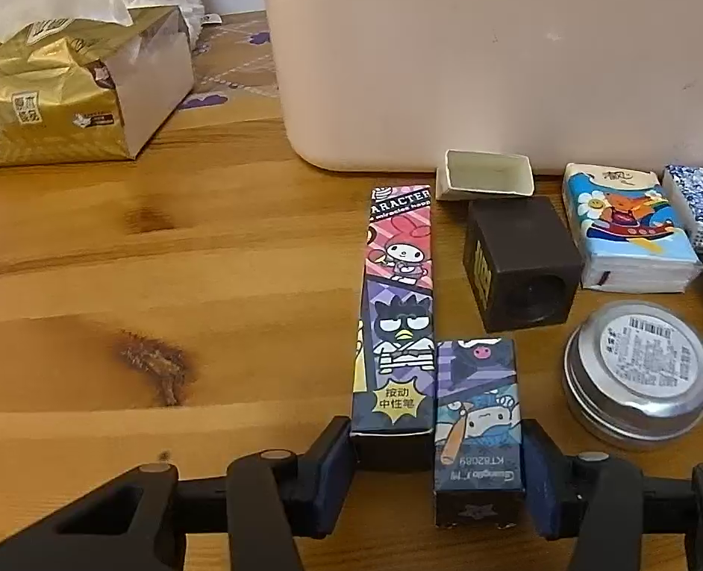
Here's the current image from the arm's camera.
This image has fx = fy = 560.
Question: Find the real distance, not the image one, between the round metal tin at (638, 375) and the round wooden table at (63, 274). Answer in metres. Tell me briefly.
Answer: ~0.240 metres

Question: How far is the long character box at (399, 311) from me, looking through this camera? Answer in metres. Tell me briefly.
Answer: Around 0.168 metres.

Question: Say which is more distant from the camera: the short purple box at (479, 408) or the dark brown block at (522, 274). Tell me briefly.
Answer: Farther: the dark brown block

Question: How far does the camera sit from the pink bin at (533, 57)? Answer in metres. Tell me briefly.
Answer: Somewhere near 0.203 metres.

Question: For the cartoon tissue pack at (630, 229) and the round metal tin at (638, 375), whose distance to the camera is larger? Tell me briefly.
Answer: The cartoon tissue pack is further.

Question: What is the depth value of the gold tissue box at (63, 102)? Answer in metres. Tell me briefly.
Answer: It's 0.269 metres away.

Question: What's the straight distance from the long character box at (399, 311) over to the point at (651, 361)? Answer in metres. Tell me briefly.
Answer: Straight line: 0.083 metres.

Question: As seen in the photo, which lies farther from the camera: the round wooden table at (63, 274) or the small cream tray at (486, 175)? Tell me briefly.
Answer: The farther one is the round wooden table.

